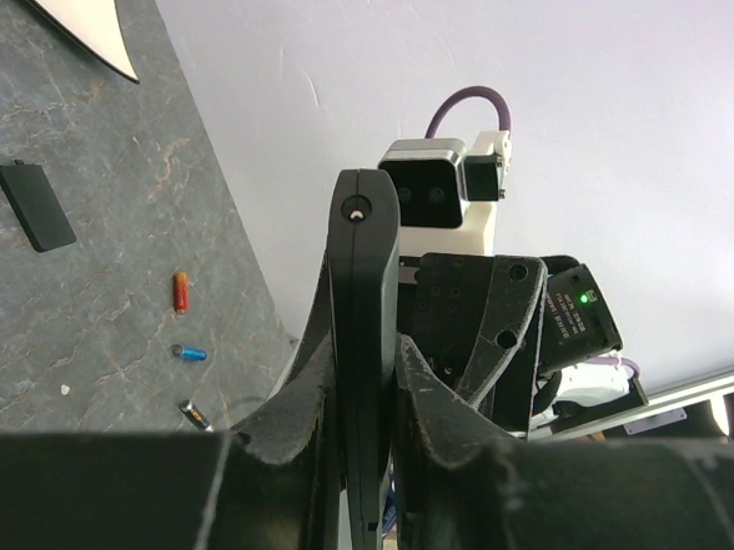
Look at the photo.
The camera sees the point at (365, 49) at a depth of 728 millimeters.
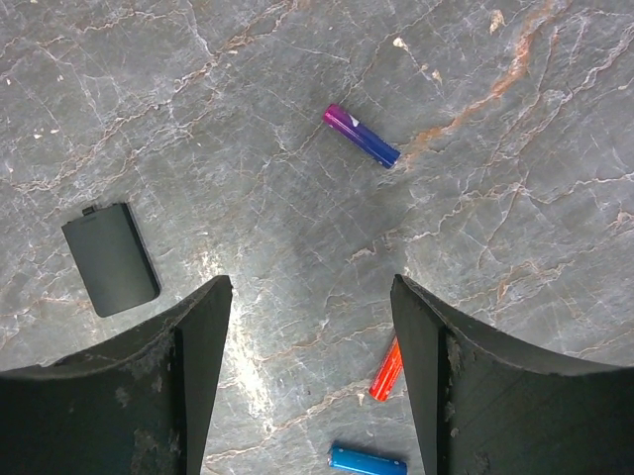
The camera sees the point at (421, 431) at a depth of 112 millimeters.
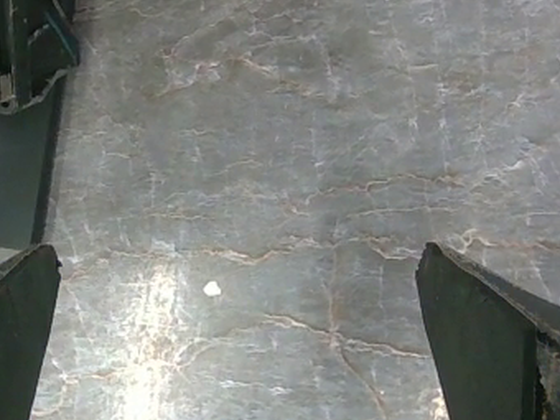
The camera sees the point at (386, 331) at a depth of 271 millimeters.
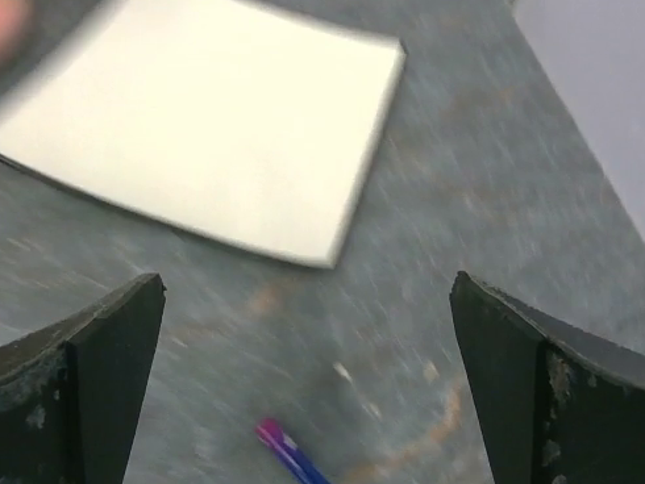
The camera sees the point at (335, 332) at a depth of 279 millimeters.
